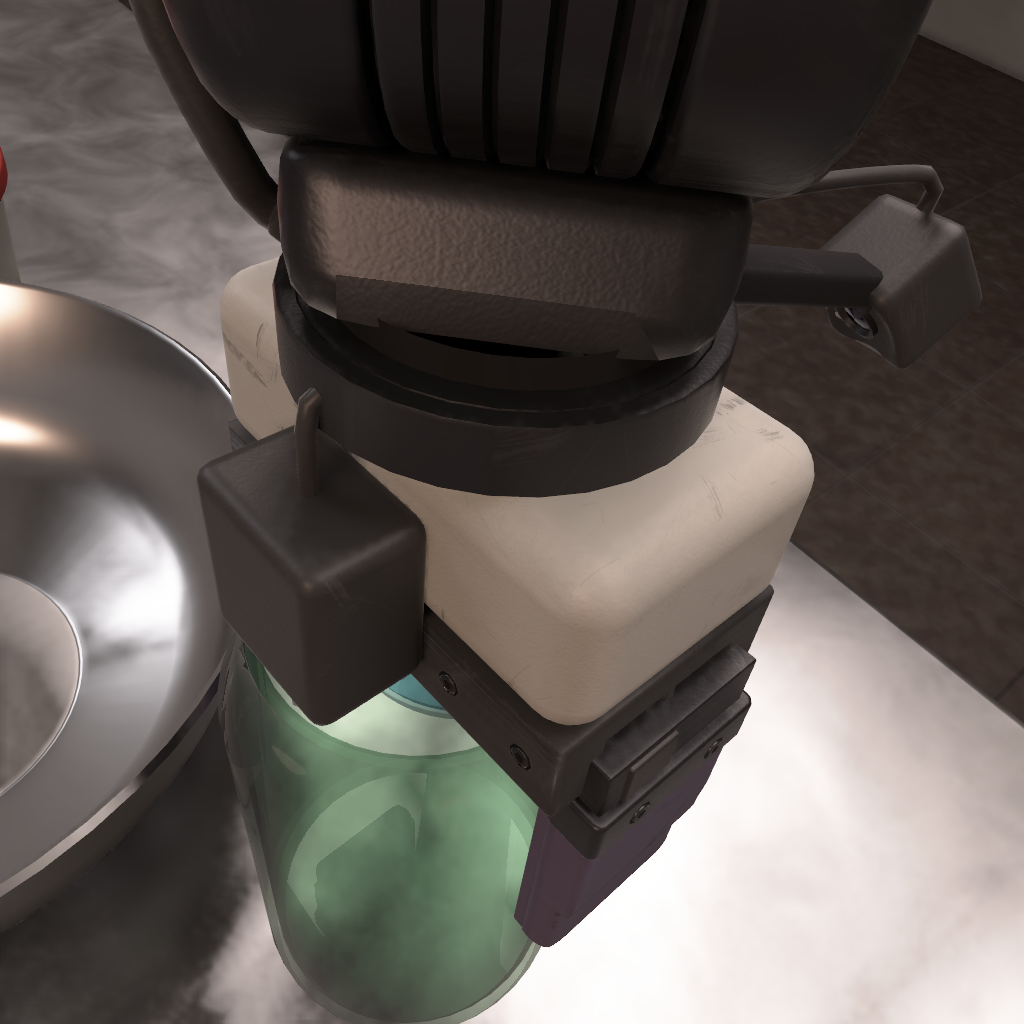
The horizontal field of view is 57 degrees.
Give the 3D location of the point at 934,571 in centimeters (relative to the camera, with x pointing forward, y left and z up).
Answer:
(167.6, -74.8, -10.5)

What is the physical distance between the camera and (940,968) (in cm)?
31.4

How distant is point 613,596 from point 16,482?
13.15 inches

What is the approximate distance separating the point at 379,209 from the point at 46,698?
0.282 metres

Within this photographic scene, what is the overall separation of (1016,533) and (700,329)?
6.179ft

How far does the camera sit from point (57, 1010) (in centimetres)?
27.6

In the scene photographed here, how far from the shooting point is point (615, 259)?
118 mm

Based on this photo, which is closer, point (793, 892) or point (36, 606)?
point (793, 892)

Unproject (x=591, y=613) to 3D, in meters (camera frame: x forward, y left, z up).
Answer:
(0.120, -0.010, -0.013)

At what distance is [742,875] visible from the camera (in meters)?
0.327

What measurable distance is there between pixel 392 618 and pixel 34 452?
29.6 centimetres

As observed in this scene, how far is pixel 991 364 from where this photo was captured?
212.4 cm

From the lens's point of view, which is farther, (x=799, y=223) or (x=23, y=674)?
(x=799, y=223)

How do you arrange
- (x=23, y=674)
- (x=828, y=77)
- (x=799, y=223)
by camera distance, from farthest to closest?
1. (x=799, y=223)
2. (x=23, y=674)
3. (x=828, y=77)

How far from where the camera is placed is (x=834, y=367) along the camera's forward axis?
2048 mm

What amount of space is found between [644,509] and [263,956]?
9.26 inches

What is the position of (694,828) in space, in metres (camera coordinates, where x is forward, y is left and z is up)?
(0.337, -0.065, -0.113)

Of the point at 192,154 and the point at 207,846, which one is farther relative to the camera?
the point at 192,154

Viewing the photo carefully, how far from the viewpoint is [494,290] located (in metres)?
0.120

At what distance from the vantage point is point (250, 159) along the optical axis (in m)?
0.129

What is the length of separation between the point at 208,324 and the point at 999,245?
8.338 ft

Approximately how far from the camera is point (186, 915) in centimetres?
29.8

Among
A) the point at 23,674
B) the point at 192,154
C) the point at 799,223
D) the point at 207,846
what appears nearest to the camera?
the point at 207,846
